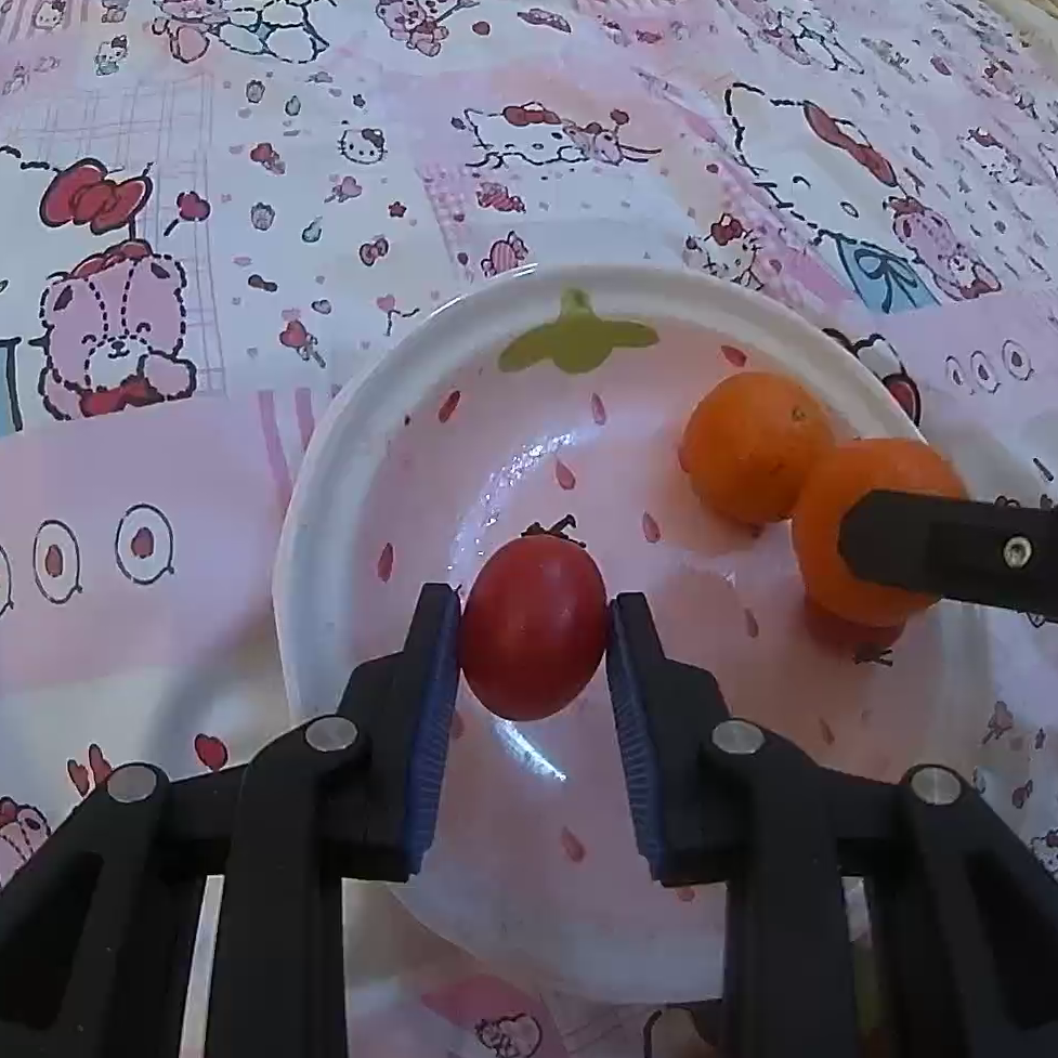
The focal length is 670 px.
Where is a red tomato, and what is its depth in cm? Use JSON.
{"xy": [534, 627], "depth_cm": 11.2}
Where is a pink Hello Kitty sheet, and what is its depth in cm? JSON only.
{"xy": [28, 275], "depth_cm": 15.1}
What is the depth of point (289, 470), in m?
0.15
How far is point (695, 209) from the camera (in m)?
0.23
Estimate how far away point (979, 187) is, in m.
0.30
